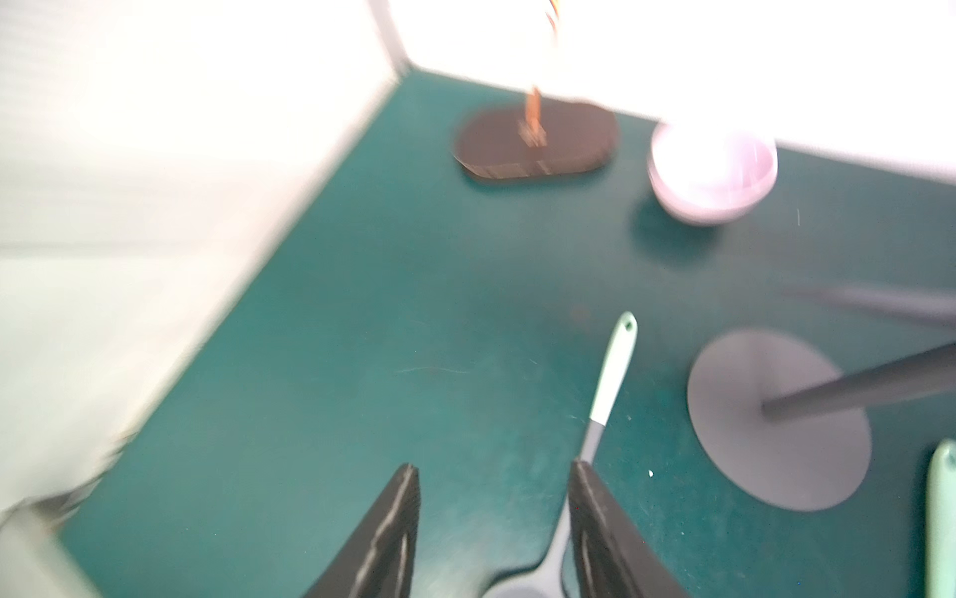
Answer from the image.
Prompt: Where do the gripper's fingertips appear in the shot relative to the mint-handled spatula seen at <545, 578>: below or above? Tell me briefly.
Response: The gripper's fingertips appear above the mint-handled spatula seen at <545, 578> in the shot.

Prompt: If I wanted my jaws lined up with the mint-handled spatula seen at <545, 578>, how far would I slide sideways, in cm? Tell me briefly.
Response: 4.6 centimetres to the right, more or less.

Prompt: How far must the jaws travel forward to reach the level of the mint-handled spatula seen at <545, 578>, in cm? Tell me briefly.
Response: Approximately 8.5 centimetres.

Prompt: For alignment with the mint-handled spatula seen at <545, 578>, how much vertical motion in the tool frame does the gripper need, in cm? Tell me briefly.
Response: Should be 22.9 centimetres down.

